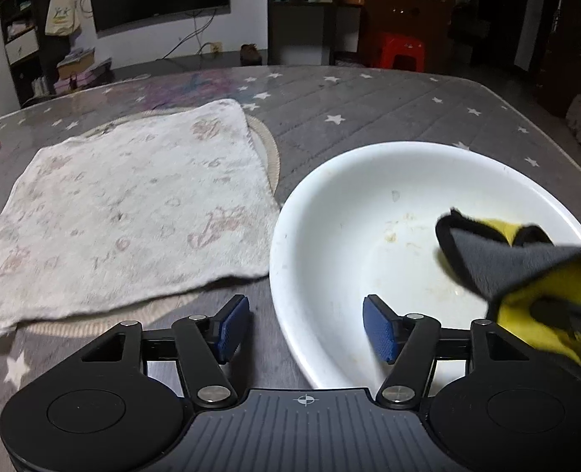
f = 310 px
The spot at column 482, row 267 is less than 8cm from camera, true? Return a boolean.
False
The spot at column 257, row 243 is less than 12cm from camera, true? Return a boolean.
False
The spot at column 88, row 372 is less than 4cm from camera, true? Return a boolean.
False
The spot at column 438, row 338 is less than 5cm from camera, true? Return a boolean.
False
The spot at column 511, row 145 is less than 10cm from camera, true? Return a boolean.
False
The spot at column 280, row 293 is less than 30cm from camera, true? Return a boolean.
True
